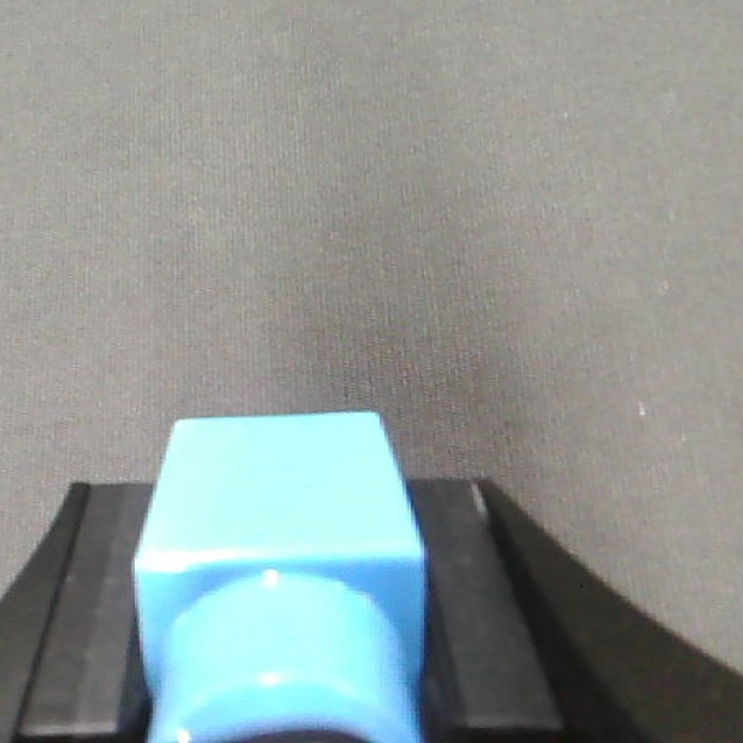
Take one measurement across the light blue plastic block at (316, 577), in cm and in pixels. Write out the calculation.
Actual size ≈ 3.0 cm
Endpoints: (135, 577), (424, 577)
Size in the image = 424 - 135 = 289 px
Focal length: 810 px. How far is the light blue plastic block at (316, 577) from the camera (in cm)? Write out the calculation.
Depth = focal length × actual size / size in the image = 810 × 3.0 / 289 = 8.4 cm
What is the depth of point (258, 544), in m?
0.084
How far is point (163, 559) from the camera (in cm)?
8.2
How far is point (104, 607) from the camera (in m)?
0.087
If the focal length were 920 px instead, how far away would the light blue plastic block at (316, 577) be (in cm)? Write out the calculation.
Depth = focal length × actual size / size in the image = 920 × 3.0 / 289 = 9.6 cm
